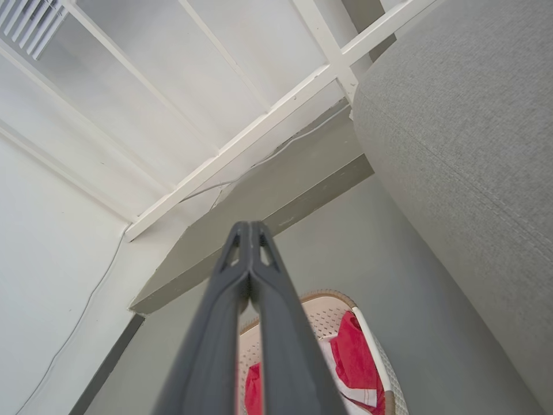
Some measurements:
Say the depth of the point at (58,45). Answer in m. Roughly 0.766 metres.
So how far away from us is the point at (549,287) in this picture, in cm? Its depth is about 18.0 centimetres.
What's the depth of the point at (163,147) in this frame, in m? Around 1.014 metres.
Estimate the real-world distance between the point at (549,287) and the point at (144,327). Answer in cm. That's roughly 109.5 centimetres.
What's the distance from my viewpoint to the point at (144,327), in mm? Around 974 millimetres.
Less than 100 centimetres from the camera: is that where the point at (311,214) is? yes
